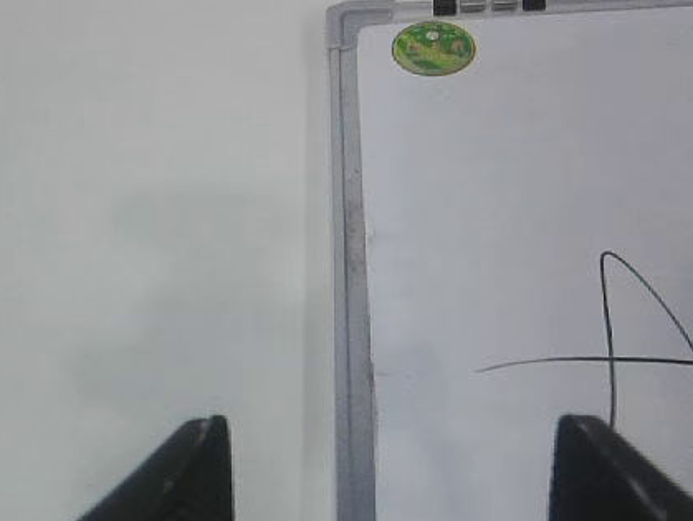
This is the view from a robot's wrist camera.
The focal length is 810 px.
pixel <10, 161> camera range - 49.3 centimetres
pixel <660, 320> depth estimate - 39.7 centimetres
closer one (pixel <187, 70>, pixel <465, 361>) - pixel <465, 361>
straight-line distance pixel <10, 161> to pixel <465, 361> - 29.6 centimetres
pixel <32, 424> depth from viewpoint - 38.8 centimetres
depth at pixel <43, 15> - 57.6 centimetres
